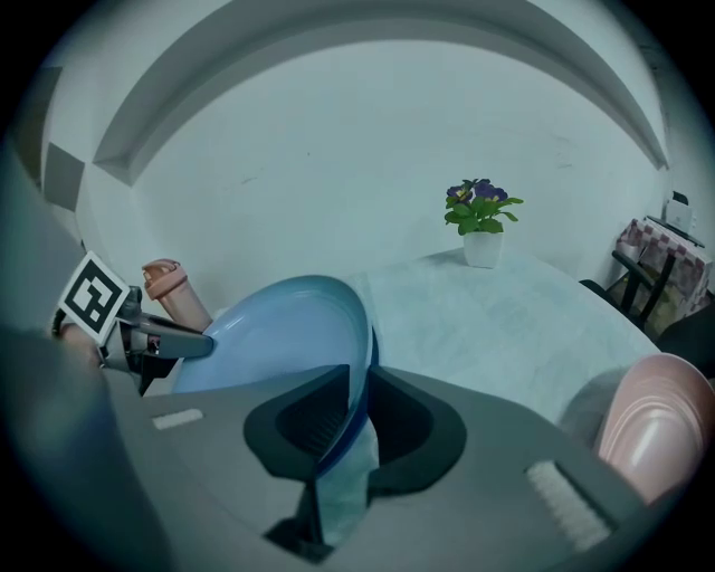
**What distance is there between the point at (440, 322) and the point at (484, 175)?
[1] 71.8 cm
[2] 17.9 cm
[3] 28.4 cm
[4] 45.2 cm**
4

**What distance is there between the point at (324, 270) and the point at (417, 150)?
[1] 19.6 cm
[2] 40.0 cm**
2

**What distance is there between the point at (219, 210) and the point at (283, 142)?
[1] 50.7 cm
[2] 26.6 cm**
2

**Do you think the point at (440, 322) or the point at (417, 150) is closer to the camera?
[1] the point at (417, 150)
[2] the point at (440, 322)**
2

**Say whether the point at (324, 270) is located less than 100 cm from the camera that shot this.
[1] No
[2] Yes**
2

**Given the point at (219, 210) and the point at (283, 142), return the one closer to the camera.
[1] the point at (283, 142)
[2] the point at (219, 210)**
1

